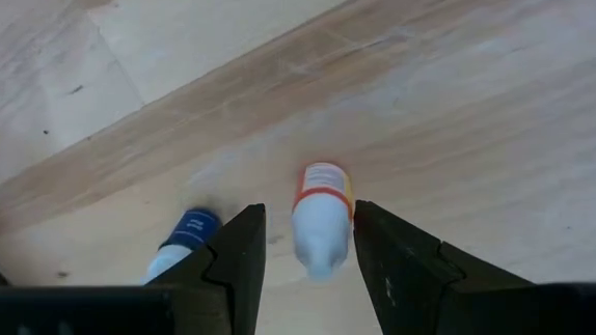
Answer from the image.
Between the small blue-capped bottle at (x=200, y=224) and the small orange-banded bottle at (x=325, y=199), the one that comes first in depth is the small orange-banded bottle.
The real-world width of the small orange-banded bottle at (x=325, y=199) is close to 0.7in.
